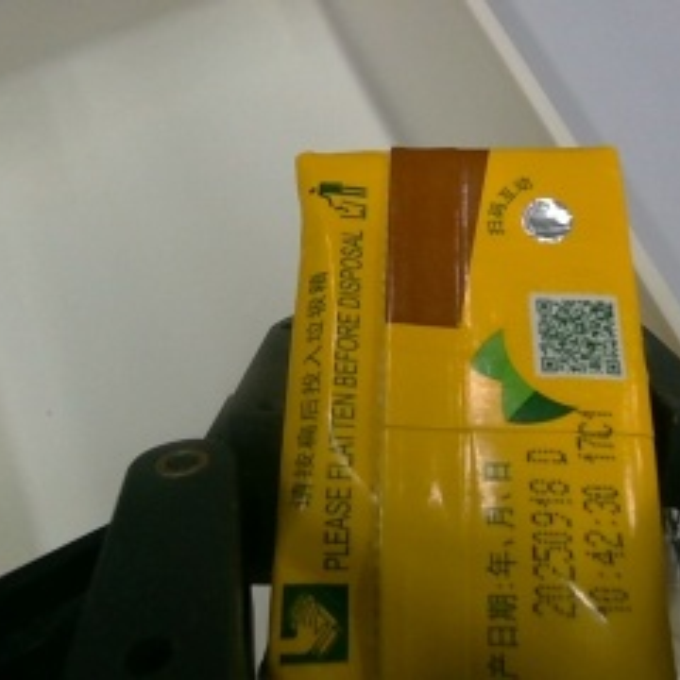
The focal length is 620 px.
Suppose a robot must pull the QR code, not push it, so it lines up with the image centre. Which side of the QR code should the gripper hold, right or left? left
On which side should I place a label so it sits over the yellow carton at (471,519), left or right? right
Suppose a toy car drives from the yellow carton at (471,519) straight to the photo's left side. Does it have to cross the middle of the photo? yes
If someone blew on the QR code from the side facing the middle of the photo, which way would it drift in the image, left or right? right
